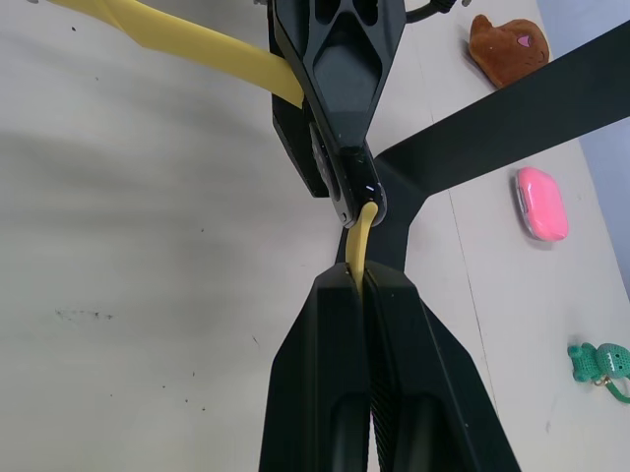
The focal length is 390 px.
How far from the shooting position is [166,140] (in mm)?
175

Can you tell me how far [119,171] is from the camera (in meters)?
0.159

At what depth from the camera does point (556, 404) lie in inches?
12.82

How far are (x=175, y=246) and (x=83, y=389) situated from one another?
6.2 cm

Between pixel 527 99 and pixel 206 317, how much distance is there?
6.94 inches

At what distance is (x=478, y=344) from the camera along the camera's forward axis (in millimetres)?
281

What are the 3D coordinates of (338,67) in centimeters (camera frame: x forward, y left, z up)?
(9.2, -0.6, 3.9)

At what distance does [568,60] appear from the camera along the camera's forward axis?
0.523 ft

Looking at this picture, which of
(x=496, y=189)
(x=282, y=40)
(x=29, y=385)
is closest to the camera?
(x=282, y=40)

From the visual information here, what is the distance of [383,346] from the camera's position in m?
0.065

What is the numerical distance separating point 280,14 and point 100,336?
0.122 meters

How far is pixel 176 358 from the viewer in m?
0.152

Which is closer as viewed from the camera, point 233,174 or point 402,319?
point 402,319

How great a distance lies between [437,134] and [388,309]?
6.73 inches

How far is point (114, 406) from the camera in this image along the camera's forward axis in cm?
13.5

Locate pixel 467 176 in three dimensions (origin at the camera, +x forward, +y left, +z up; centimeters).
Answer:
(23.6, -9.3, 3.5)

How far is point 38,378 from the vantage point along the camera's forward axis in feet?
0.410

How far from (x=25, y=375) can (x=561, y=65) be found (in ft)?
0.760

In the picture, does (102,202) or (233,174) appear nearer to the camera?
(102,202)

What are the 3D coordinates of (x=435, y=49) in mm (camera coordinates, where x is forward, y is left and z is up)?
(373, -117, 178)

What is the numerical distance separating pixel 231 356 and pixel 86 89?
127 mm

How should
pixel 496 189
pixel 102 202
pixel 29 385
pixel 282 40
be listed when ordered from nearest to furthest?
1. pixel 282 40
2. pixel 29 385
3. pixel 102 202
4. pixel 496 189
